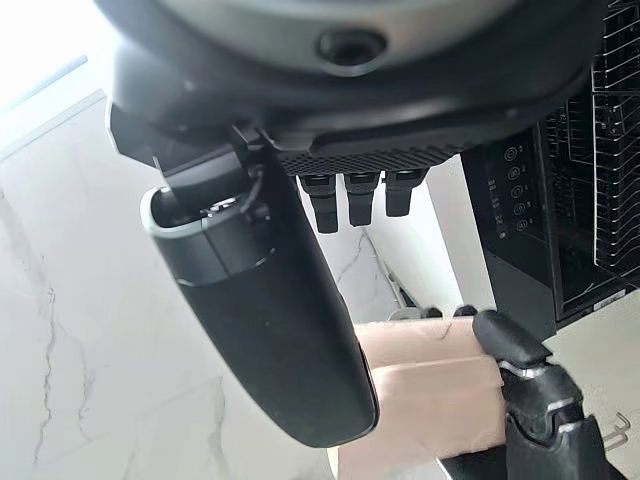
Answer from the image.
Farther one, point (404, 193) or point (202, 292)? Looking at point (404, 193) and point (202, 292), the one further back is point (404, 193).
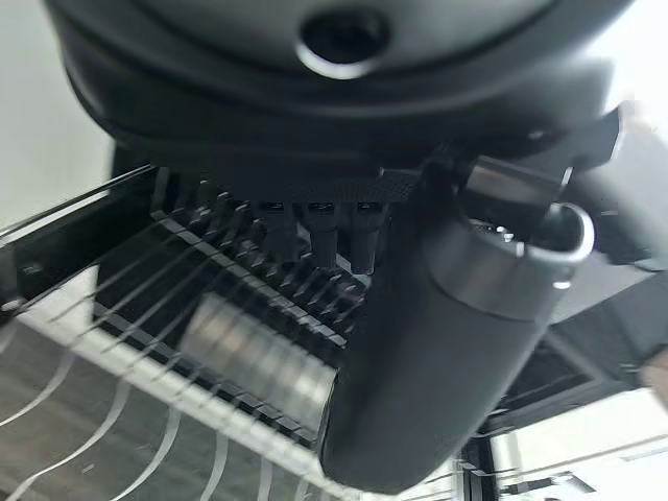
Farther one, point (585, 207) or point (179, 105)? Looking at point (585, 207) and point (179, 105), the one further back is point (585, 207).
